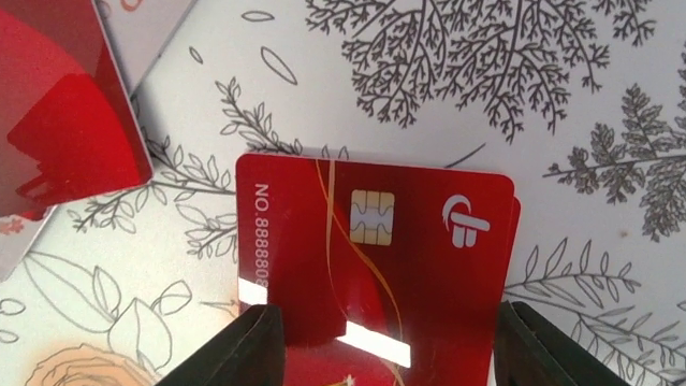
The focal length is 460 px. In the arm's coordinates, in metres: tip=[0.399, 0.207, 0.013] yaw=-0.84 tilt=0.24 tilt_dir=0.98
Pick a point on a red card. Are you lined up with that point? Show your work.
Red card: pixel (378, 260)
Where the gripper would land: (395, 322)
Gap right in the image ≈ -0.004 m
Gap up in the image ≈ 0.014 m
Image right, in the arm's axes = (cos(yaw), sin(yaw)) = (cos(-0.84), sin(-0.84)) = (0.667, -0.745)
Image up, in the arm's axes = (-sin(yaw), cos(yaw)) = (0.745, 0.667)
Move = gap right × image right + gap up × image up = -0.004 × (0.667, -0.745) + 0.014 × (0.745, 0.667) = (0.008, 0.012) m
Target = tip + move = (0.399, 0.207) + (0.008, 0.012) = (0.407, 0.219) m
Length of the move = √(0.008² + 0.012²) = 0.014 m
Lined up (within 0.02 m)? 0.014 < 0.02, so yes
